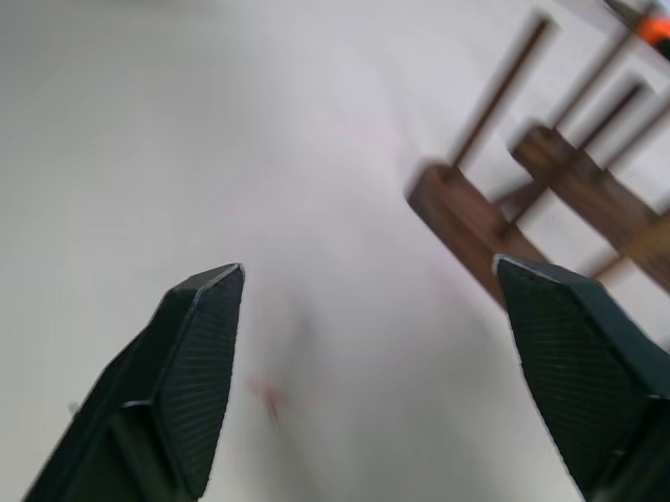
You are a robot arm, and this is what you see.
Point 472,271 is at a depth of 18.9 centimeters.
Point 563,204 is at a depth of 23.9 centimeters.
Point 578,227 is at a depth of 23.1 centimeters.
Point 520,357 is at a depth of 9.2 centimeters.
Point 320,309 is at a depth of 16.1 centimeters.
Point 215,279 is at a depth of 8.6 centimeters.
